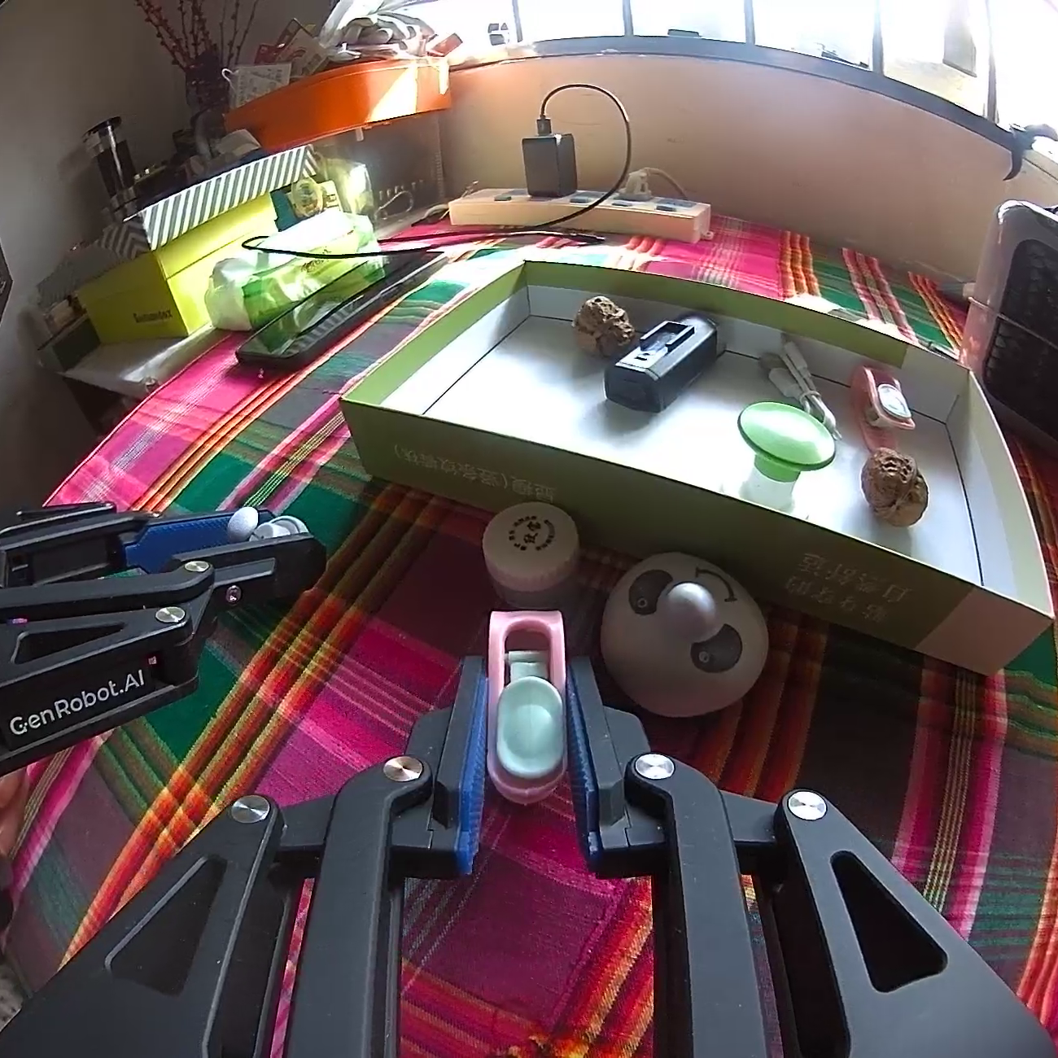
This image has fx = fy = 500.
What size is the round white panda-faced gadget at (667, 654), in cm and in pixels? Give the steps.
True size: about 4.0 cm
Edges: (630, 700), (731, 577)
Size in the image = sqrt((731 - 630)^2 + (700 - 577)^2) = 159 px
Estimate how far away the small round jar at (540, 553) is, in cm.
13.5
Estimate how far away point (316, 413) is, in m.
0.23
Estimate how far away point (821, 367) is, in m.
0.20
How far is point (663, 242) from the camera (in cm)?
34.8
